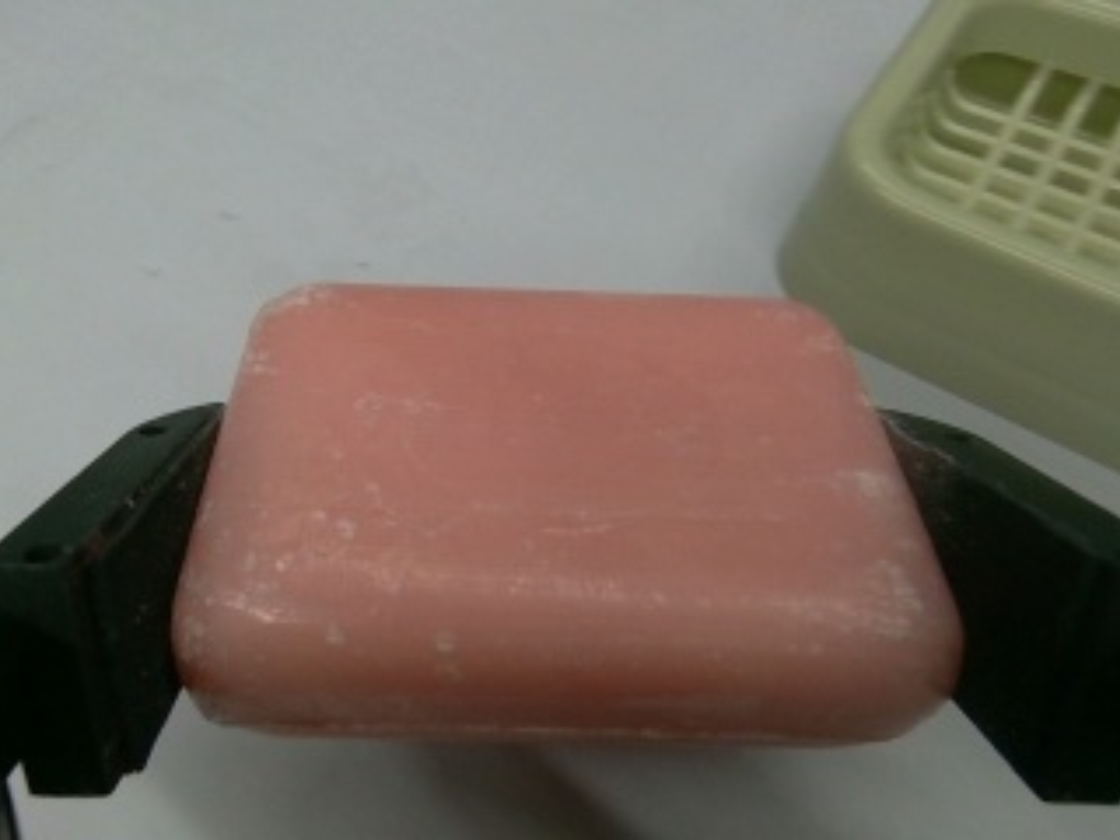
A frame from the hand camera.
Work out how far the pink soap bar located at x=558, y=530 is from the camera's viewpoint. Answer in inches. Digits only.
2.8

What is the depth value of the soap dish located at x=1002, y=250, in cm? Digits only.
12.2

